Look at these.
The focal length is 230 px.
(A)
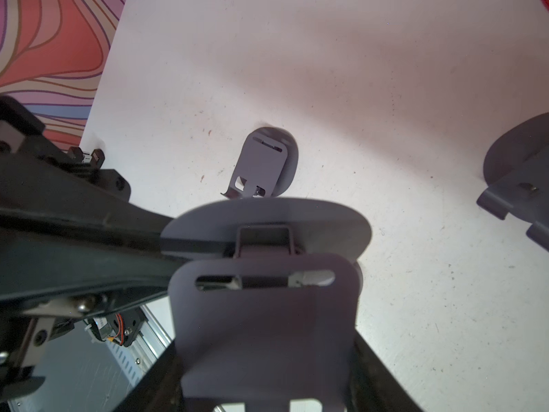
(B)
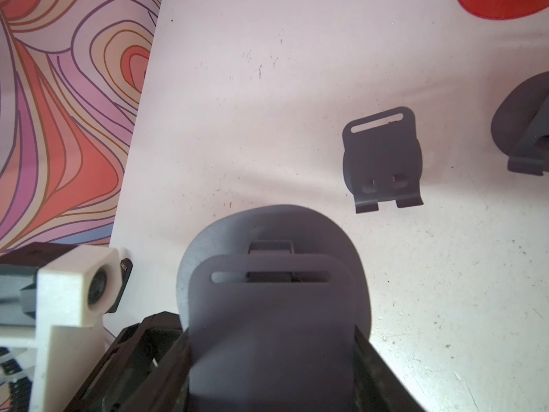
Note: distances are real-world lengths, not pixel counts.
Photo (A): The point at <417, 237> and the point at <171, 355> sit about twenty-four centimetres from each other.
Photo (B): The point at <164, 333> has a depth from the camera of seventeen centimetres.
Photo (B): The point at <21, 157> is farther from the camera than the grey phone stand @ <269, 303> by thirty-four centimetres.
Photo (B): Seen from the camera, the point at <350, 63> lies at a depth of thirty centimetres.
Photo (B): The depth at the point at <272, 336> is eight centimetres.
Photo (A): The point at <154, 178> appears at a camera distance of thirty-nine centimetres.
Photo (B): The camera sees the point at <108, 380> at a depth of thirteen centimetres.
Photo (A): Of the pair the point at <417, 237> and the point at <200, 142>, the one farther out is the point at <200, 142>.
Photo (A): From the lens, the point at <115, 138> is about forty-three centimetres away.
